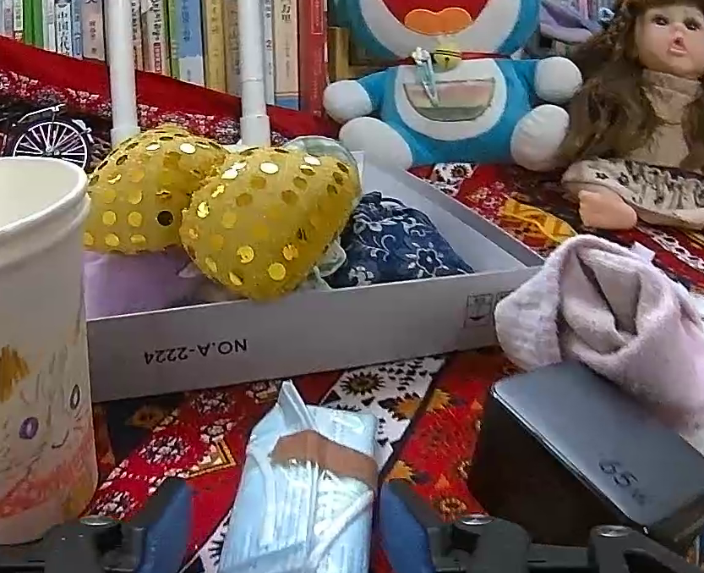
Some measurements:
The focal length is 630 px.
Measured from the camera, the closer of the surface at <199, 443> and the surface at <190, 35> is the surface at <199, 443>.
The estimated depth of the surface at <700, 562> from the camera is 15.8 centimeters.
Looking through the camera, the surface at <90, 460> is about 17.3 centimeters away.
